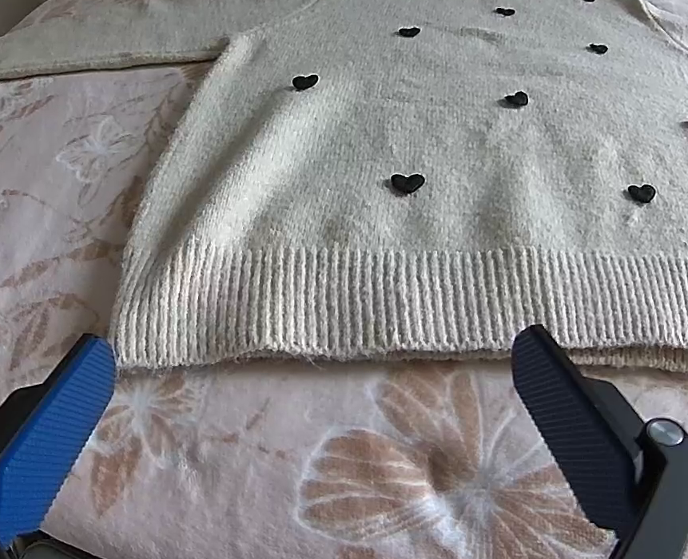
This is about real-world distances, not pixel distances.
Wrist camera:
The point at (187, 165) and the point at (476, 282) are 191 millimeters apart.
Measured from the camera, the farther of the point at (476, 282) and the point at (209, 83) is the point at (209, 83).
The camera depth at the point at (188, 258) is 235 millimeters.
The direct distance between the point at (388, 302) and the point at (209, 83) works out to 245 millimeters.
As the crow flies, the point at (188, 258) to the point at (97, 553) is 153 millimeters.
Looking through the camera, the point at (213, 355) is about 214 millimeters away.
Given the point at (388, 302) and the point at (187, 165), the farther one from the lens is the point at (187, 165).
